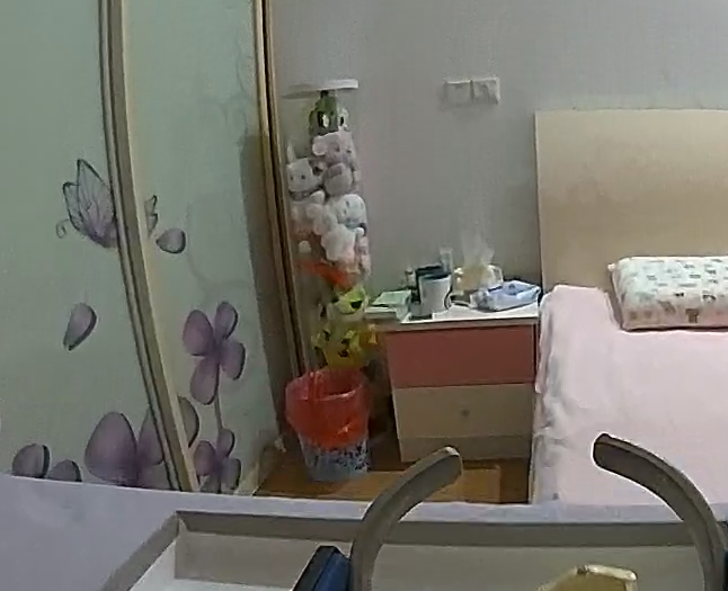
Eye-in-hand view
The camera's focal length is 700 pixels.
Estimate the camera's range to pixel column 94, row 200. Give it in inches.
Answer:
58.8 in
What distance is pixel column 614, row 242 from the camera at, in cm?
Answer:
206.9 cm
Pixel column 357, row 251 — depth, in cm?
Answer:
221.0 cm
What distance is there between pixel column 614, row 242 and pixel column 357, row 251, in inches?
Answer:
31.8 in
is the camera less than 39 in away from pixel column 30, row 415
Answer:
no
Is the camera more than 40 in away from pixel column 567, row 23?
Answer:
yes
